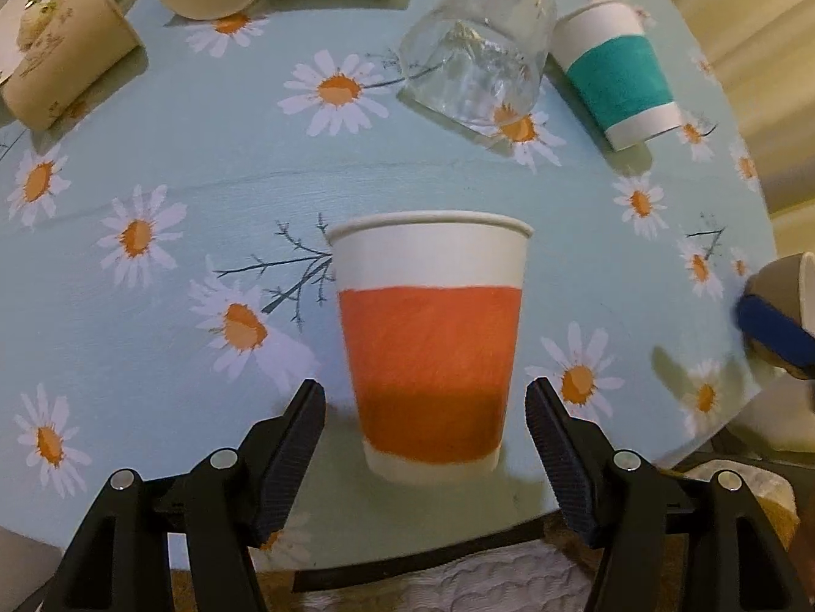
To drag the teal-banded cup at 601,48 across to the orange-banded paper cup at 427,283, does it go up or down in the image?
down
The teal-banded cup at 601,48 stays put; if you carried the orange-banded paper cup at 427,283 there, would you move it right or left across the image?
right
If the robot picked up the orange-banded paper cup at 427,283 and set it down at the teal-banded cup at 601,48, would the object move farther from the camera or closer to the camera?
farther
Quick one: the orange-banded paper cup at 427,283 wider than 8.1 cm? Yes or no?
No.
